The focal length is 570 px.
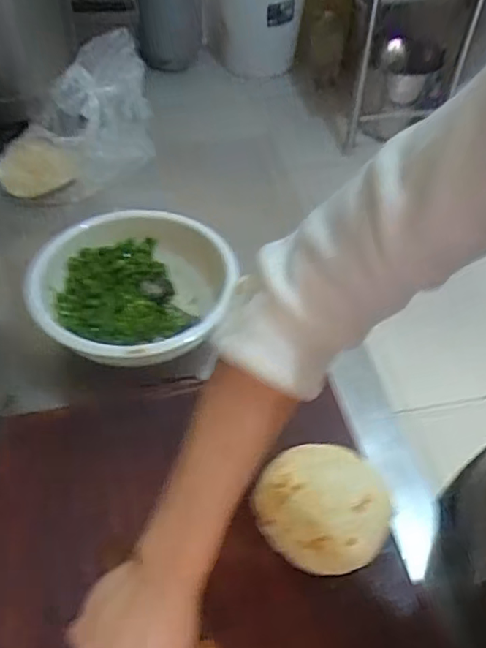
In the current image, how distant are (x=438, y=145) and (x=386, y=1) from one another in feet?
6.481

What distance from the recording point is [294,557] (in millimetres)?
520

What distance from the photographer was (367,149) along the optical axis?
2149 mm

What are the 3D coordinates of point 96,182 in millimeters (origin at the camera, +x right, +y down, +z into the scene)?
(-229, -220, 893)

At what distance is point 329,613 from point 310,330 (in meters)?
0.285

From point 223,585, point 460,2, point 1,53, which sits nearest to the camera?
point 223,585

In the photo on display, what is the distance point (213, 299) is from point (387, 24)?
5.668 feet

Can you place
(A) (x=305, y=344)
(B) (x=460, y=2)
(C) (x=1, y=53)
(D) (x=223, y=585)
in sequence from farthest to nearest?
1. (B) (x=460, y=2)
2. (C) (x=1, y=53)
3. (D) (x=223, y=585)
4. (A) (x=305, y=344)

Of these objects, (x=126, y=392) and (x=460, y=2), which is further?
(x=460, y=2)

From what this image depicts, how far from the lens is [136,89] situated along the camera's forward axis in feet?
2.790

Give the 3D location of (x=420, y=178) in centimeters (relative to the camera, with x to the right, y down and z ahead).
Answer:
(8.8, -7.2, 28.5)

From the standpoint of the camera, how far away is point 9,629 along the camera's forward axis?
0.484 m

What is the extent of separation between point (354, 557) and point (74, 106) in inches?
26.86

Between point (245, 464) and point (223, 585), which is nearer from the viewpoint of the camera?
point (245, 464)

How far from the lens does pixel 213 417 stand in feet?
1.264

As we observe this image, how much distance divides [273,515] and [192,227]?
0.374 meters

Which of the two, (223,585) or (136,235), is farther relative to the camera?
(136,235)

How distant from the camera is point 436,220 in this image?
0.283m

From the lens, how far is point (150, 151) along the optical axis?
3.076 feet

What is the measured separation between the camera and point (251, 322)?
373 mm

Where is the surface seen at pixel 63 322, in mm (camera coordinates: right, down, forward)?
(-216, -2, 690)

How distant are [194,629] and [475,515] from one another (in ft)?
0.805

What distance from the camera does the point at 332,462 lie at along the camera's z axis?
22.55 inches
